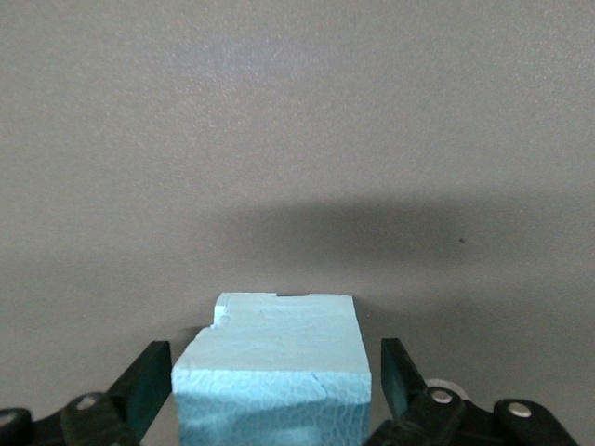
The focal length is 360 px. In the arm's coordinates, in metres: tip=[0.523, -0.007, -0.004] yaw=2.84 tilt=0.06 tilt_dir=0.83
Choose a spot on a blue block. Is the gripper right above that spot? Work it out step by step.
Blue block: at (274, 373)
Spot straight below the gripper: (277, 363)
Offset right in the picture ≈ 0.005 m
Offset up in the picture ≈ 0.028 m (as if seen from straight overhead; perspective puts the point's pixel below the landing spot)
Picture right, in the arm's axes = (cos(yaw), sin(yaw)) = (cos(2.84), sin(2.84)) = (-0.955, 0.297)
Picture up, in the arm's axes = (-sin(yaw), cos(yaw)) = (-0.297, -0.955)
Move = offset right * picture right + offset up * picture up = 0.005 * (-0.955, 0.297) + 0.028 * (-0.297, -0.955) = (-0.013, -0.025) m
Goal = tip + move = (0.523, -0.007) + (-0.013, -0.025) = (0.510, -0.032) m
Length of the move = sqrt((-0.013)^2 + (-0.025)^2) = 0.028 m
Lined up (within 0.02 m)? 0.028 >= 0.02, so no
